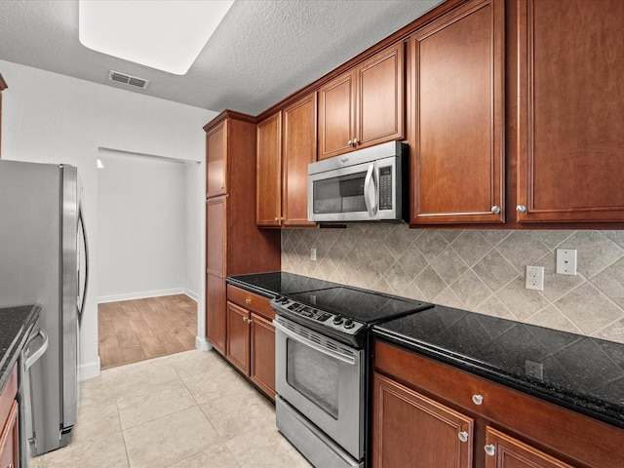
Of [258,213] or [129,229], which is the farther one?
[129,229]

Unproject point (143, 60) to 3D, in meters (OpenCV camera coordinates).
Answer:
(-1.30, -1.34, 2.52)

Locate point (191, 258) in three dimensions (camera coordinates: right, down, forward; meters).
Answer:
(-2.24, 0.46, 6.09)

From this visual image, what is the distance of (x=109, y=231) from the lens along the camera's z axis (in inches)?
227

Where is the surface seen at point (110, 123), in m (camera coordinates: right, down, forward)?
(-1.91, -1.05, 3.11)

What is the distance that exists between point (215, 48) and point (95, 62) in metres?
1.07

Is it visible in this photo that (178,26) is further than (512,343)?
Yes

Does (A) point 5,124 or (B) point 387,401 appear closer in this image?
(B) point 387,401

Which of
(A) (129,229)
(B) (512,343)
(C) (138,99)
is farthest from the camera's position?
(A) (129,229)

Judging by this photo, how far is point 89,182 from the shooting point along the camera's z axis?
9.83 ft

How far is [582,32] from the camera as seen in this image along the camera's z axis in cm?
118

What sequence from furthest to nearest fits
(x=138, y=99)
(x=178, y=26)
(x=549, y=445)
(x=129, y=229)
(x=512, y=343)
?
(x=129, y=229), (x=138, y=99), (x=178, y=26), (x=512, y=343), (x=549, y=445)

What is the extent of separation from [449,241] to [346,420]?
3.83ft

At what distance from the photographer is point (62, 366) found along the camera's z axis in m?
2.07

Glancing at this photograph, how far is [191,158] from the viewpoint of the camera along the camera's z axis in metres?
3.58

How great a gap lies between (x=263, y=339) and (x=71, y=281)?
136 cm

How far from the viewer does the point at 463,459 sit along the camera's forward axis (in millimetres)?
1249

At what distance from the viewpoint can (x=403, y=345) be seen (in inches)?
57.9

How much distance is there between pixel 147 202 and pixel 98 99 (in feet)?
10.9

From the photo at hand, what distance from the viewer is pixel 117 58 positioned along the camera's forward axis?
2.51 metres

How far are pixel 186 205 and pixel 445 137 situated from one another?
563 centimetres

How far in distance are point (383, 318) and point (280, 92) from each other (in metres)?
2.44

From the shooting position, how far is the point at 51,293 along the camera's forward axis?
202 cm
